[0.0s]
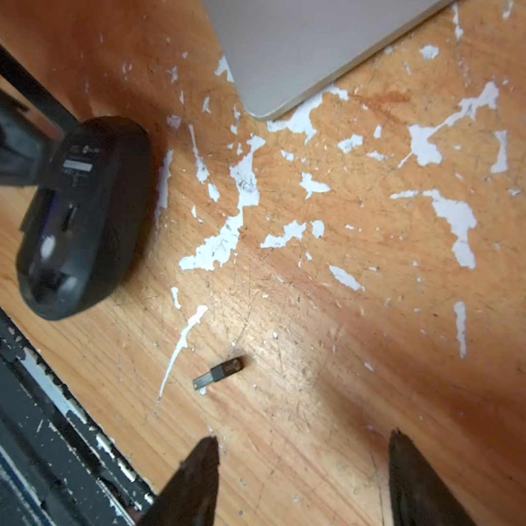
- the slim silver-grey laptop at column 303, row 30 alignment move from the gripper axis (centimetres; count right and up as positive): -0.2, +11.1
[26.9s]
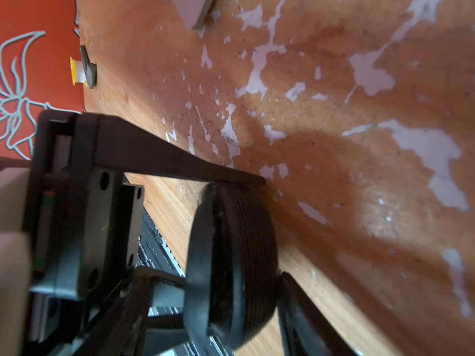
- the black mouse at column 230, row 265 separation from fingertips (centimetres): 2.2
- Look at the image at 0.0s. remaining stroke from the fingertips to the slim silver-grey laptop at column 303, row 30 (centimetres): 10.2
